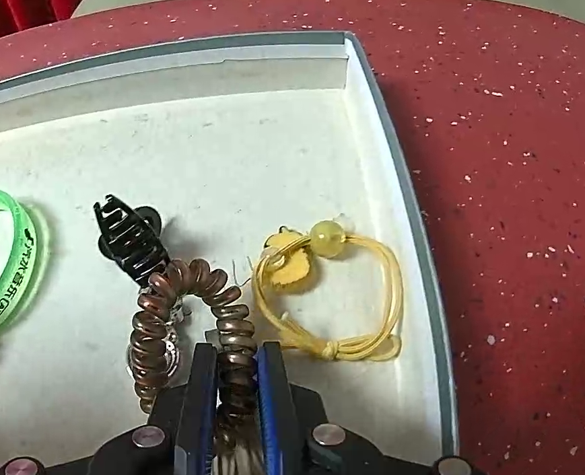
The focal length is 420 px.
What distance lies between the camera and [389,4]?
26.5cm

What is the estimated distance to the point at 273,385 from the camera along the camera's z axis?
0.097 m

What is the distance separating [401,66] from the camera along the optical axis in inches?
8.79

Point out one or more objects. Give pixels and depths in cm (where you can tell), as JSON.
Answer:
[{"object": "red speckled table", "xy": [581, 231], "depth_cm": 16.6}, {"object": "tray floor", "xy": [178, 130], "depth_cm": 19.1}, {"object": "brown spiral hair tie", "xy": [178, 285]}, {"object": "yellow hair tie", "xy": [332, 305]}]

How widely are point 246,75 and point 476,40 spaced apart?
17.0 cm

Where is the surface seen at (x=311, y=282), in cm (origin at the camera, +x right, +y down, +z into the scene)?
(0.7, 1.6, 14.8)

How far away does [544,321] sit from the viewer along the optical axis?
0.475 ft

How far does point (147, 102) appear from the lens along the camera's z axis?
201mm

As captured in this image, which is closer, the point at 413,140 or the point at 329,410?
the point at 329,410

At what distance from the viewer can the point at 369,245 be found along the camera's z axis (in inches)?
5.90

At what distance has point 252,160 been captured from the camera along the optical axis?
0.592 feet

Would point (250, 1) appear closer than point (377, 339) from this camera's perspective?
No

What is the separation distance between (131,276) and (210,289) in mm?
34

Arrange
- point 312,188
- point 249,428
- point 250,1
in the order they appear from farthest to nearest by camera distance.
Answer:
point 250,1 > point 312,188 > point 249,428

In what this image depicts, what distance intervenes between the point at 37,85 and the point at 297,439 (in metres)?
0.211

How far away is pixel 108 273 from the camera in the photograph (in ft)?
0.494

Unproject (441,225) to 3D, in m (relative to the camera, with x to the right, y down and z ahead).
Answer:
(0.063, -0.005, 0.167)

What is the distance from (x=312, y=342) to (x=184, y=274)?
4.7cm
